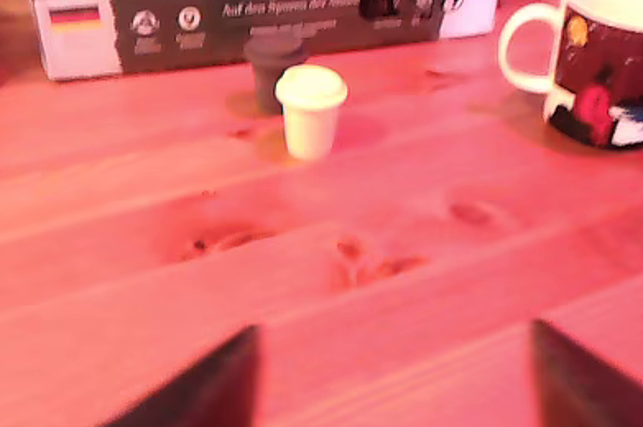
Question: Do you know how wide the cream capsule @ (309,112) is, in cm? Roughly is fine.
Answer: 3 centimeters

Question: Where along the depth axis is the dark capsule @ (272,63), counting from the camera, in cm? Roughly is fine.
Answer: 41 centimeters

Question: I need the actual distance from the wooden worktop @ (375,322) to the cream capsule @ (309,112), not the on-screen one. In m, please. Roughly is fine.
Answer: 0.12 meters

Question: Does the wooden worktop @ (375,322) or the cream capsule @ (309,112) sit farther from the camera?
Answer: the cream capsule

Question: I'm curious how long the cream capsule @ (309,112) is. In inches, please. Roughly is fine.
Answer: 2 inches

